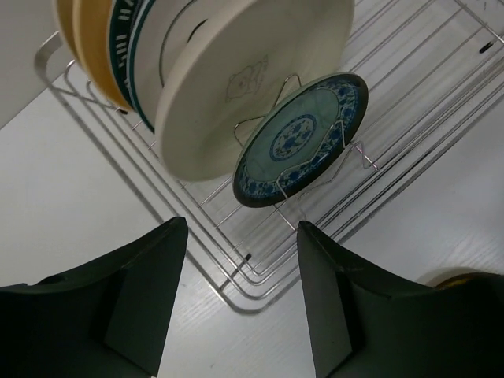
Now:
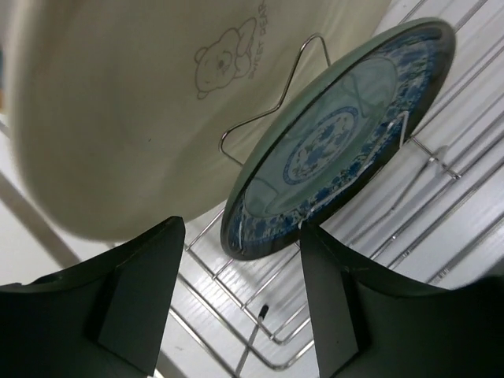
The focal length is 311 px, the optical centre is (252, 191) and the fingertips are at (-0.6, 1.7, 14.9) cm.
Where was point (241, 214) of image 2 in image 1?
[243, 171]
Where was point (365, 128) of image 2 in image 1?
[321, 132]
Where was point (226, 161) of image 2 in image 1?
[236, 143]
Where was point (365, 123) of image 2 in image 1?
[320, 128]
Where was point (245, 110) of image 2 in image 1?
[250, 112]
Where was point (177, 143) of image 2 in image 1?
[210, 126]
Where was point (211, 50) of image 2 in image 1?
[237, 76]
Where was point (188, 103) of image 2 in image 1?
[220, 103]
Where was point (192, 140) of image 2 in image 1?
[218, 126]
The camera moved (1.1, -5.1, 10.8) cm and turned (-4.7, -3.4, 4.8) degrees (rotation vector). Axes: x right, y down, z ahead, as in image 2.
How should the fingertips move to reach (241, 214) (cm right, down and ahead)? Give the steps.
Match in image 1: (243, 171)
Lens distortion: small
With the camera's turn undone = (243, 171) rotated by (4.7, 3.4, -4.8) degrees = (259, 145)
Parallax in y = 145 - 214 = -69 px
Pixels from centre = 145 - 191 = -46 px
Depth = (focal length * move down - pixels from centre * move ahead) / parallax = (311 * (-5.1) - (-46) * 10.8) / (-69) = (-1586.1 - (-496.8)) / (-69) = -1089.3 / (-69) = 15.8 cm
Right of the camera = (x - centre x) * depth / focal length = (241 - 252) * 15.8 / 311 = -0.6 cm
Down from the camera = (y - centre y) * depth / focal length = (214 - 191) * 15.8 / 311 = 1.2 cm
Offset = (right, down, depth) - fingertips = (-0.6, 1.2, 15.8) - (-0.6, 1.7, 14.9) = (0.0, -0.5, 0.9) cm
Would closing now pinch that exact spot? maybe
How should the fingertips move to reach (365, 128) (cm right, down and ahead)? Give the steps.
Match in image 1: (321, 132)
Lens distortion: small
With the camera's turn undone = (321, 132) rotated by (4.7, 3.4, -4.8) degrees = (336, 97)
Parallax in y = 97 - 128 = -31 px
Pixels from centre = 97 - 191 = -94 px
Depth = (focal length * move down - pixels from centre * move ahead) / parallax = (311 * (-5.1) - (-94) * 10.8) / (-31) = (-1586.1 - (-1015.2)) / (-31) = -570.9 / (-31) = 18.4 cm
Right of the camera = (x - centre x) * depth / focal length = (365 - 252) * 18.4 / 311 = 6.7 cm
Down from the camera = (y - centre y) * depth / focal length = (128 - 191) * 18.4 / 311 = -3.7 cm
Offset = (right, down, depth) - fingertips = (6.7, -3.7, 18.4) - (-0.6, 1.7, 14.9) = (7.3, -5.4, 3.5) cm
Would closing now pinch that exact spot? no
